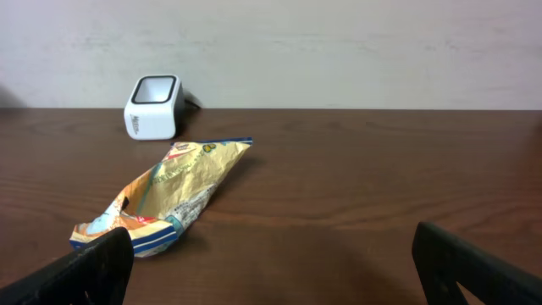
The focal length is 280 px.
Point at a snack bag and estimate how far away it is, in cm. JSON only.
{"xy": [157, 207], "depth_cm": 31.4}
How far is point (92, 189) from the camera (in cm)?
38.6
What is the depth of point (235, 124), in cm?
54.3
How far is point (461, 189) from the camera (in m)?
0.360
